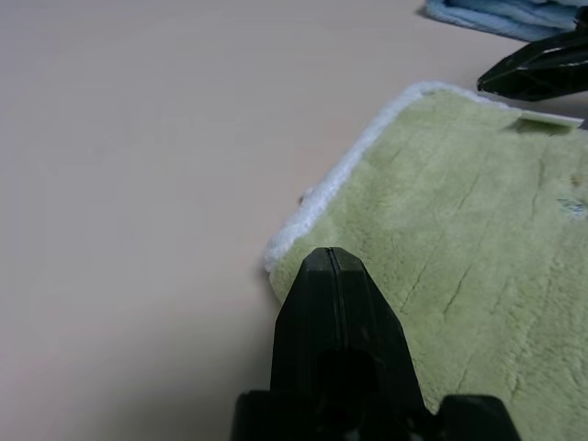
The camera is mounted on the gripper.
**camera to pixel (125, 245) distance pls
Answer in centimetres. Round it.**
It's 19 cm away.

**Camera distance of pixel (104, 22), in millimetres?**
Roughly 363 mm from the viewpoint.

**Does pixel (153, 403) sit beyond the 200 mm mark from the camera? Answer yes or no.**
no

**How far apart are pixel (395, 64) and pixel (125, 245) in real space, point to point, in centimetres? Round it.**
Looks like 27 cm.

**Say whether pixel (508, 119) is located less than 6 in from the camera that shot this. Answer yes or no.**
no

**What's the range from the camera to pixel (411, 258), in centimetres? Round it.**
Roughly 17 cm from the viewpoint.

